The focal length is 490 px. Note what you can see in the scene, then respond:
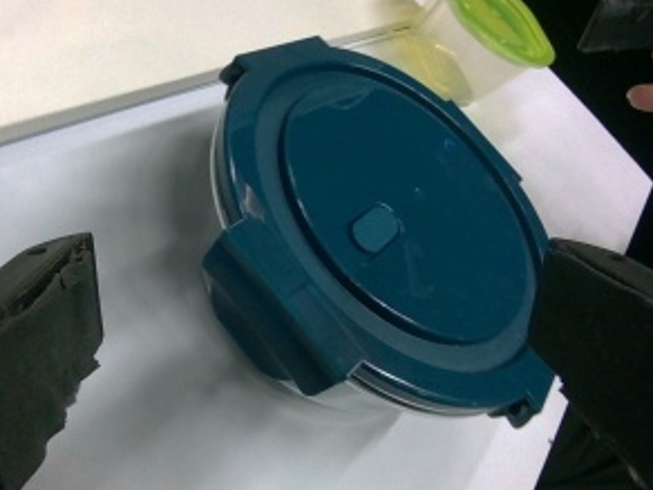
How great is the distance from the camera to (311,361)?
12.4 centimetres

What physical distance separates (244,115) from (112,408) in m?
0.102

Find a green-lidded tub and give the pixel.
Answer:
(479, 25)

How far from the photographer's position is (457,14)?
32.3 cm

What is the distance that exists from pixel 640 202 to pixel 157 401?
482mm

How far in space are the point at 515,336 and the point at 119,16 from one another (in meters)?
0.214

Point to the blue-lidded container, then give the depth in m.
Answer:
[390,231], 0.156 m

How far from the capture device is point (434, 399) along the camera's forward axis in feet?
0.442

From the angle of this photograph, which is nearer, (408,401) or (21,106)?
(408,401)

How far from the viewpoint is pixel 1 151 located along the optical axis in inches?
6.56

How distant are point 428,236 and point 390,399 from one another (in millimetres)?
58

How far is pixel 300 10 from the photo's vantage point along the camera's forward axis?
1.004 feet

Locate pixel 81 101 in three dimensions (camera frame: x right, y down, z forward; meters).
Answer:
(-0.097, -0.057, 0.181)

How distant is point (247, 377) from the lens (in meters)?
0.180

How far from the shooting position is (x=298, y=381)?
0.128 meters

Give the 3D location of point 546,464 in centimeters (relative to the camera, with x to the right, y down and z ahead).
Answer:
(10.7, 10.8, 25.2)

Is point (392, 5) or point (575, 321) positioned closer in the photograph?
point (575, 321)

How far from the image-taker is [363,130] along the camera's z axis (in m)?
0.177

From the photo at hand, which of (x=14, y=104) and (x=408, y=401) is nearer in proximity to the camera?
(x=408, y=401)
